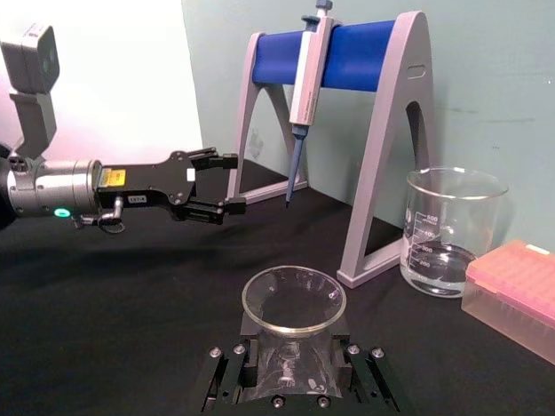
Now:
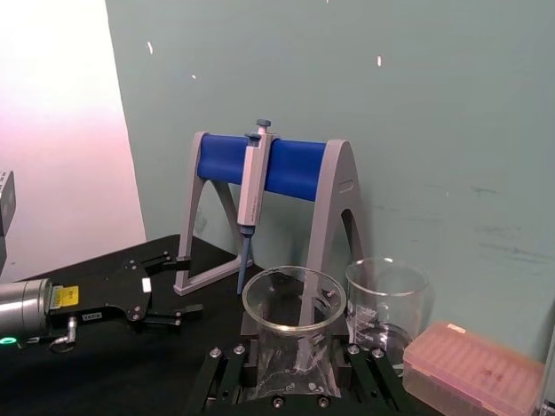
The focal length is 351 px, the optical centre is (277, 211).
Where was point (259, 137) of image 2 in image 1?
[318, 20]
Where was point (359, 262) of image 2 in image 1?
[423, 171]
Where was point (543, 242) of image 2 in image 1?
out of view
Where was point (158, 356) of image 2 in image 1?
[204, 256]
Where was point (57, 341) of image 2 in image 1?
[104, 217]
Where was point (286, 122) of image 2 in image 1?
[352, 17]
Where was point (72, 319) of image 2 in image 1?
[118, 199]
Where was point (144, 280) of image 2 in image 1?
[188, 170]
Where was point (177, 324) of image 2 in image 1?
[218, 212]
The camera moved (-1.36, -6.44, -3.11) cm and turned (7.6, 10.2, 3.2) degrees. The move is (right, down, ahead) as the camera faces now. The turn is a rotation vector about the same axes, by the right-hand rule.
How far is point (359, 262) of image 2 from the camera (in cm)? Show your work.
Match in image 1: (423, 171)
Lens distortion: small
Corrected for the turn = (423, 171) rotated by (-7.6, -10.2, -3.2) degrees = (352, 213)
Shift in y = 213 - 262 = -49 px
Pixels from centre = 213 - 211 = 2 px
Depth = (focal length * move down - pixels from centre * move ahead) / shift = (351 * (-6.44) - 2 * (-3.11)) / (-49) = (-2260.44 - (-6.22)) / (-49) = -2254.22 / (-49) = 46.0 cm
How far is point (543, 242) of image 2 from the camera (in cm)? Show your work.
Match in image 1: out of view, so can't triangulate
Depth by eye: about 34.3 cm
